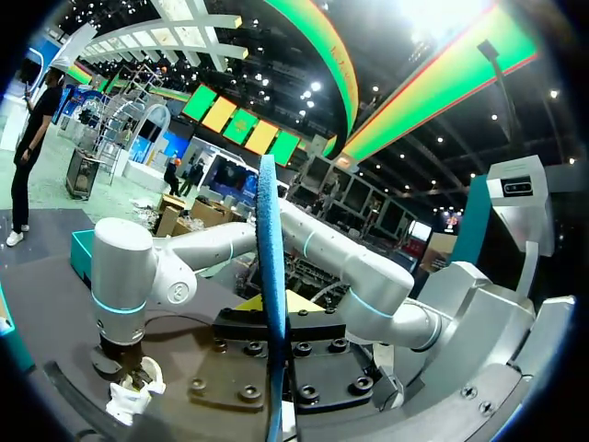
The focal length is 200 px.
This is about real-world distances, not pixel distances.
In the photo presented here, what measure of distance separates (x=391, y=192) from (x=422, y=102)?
14.752 feet

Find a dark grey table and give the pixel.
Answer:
[45,313]

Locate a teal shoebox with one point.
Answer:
(81, 247)

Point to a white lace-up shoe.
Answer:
[128,401]

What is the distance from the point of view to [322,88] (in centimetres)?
452.2

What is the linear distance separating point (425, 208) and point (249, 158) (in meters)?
7.229

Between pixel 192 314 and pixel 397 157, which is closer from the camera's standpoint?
pixel 192 314

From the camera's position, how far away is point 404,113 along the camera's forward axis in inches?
135.26

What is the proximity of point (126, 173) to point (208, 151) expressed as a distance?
3060mm

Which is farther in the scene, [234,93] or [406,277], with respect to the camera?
[234,93]

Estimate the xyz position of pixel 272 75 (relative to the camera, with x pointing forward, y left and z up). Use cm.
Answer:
(496.2, 46.7, 459.6)

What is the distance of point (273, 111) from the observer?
673.7cm

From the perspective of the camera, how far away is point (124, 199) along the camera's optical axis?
9.803 ft

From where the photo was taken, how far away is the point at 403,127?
385.0cm

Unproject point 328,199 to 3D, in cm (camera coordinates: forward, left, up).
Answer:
(239.5, -50.6, 26.2)

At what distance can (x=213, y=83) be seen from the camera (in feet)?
19.600

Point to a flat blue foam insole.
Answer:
[269, 276]

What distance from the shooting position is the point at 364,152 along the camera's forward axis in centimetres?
573.8

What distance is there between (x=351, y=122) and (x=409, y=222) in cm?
389.0

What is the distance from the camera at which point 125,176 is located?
403.8cm

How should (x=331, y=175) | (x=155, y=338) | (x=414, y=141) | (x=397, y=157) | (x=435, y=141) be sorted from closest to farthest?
(x=155, y=338), (x=331, y=175), (x=435, y=141), (x=414, y=141), (x=397, y=157)
